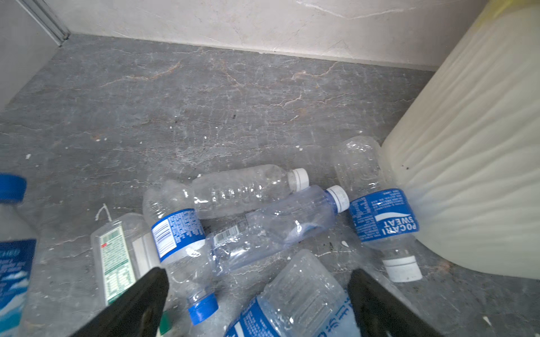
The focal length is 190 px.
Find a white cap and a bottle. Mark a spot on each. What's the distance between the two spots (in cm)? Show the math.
White cap: at (402, 268), depth ≈ 19.9 cm
Bottle: at (231, 192), depth ≈ 23.9 cm
Offset in the image plane ≈ 19.9 cm
Depth offset = 23.9 − 19.9 = 4.0 cm
Distance = √(offset in the image plane² + depth offset²) = √(19.9² + 4.0²) = 20.3 cm
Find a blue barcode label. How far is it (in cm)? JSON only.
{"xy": [381, 212], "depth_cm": 20.8}
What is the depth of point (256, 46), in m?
0.429
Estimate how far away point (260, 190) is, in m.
0.248
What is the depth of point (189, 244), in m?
0.217
